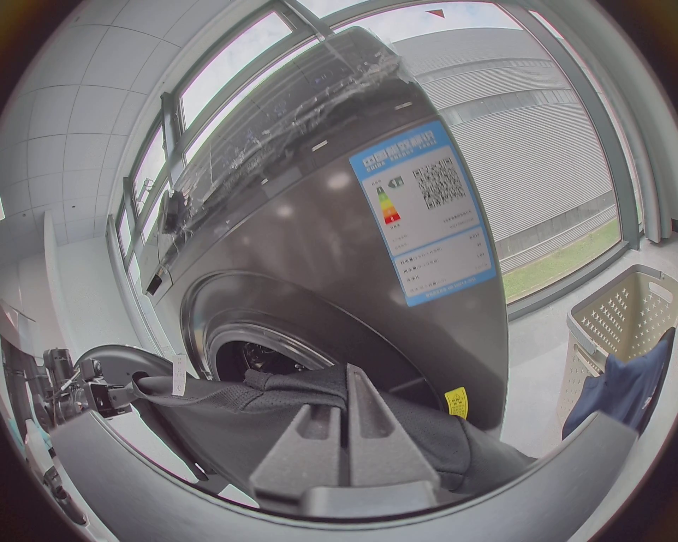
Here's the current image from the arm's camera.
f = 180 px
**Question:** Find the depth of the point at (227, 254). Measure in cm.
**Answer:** Around 17.3 centimeters.

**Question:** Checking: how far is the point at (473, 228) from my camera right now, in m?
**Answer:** 0.102 meters or so.

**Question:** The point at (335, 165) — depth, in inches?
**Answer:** That's 4.7 inches.

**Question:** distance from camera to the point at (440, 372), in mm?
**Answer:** 134 millimeters.

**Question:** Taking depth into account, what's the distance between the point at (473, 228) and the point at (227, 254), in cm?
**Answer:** That's roughly 21.6 centimeters.

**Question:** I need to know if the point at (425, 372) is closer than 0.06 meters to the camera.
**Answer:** No.

